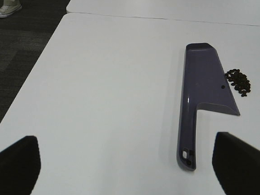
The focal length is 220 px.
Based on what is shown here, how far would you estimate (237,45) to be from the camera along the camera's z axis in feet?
2.024

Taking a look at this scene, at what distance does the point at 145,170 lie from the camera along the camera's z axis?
38.6 centimetres

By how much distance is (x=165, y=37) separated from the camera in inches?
24.57

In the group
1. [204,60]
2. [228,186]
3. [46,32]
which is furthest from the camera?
[46,32]

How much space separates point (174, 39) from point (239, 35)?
192mm

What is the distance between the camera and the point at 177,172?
38.6cm

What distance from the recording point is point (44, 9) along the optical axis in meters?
2.048

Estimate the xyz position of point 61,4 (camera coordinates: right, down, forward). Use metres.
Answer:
(-0.656, -0.891, 2.116)

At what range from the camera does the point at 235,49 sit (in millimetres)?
606

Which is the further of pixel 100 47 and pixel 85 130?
pixel 100 47

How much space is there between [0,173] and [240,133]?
0.445 metres

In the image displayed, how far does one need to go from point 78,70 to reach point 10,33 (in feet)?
5.266

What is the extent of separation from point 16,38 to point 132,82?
161.6 centimetres

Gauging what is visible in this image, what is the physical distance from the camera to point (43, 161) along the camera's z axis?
1.269ft

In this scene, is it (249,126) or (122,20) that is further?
(122,20)

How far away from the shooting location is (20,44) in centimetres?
172.9

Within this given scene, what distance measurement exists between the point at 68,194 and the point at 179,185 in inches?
7.01

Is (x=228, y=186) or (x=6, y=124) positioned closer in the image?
(x=228, y=186)

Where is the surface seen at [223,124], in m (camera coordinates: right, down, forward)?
(0.185, 0.053, 0.452)

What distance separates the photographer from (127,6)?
2.374 feet

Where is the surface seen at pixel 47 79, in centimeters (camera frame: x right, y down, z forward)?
(-18.8, -4.1, 50.5)

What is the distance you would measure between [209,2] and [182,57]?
1.034 ft

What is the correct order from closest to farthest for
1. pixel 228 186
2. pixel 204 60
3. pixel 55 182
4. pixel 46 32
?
pixel 228 186 < pixel 55 182 < pixel 204 60 < pixel 46 32
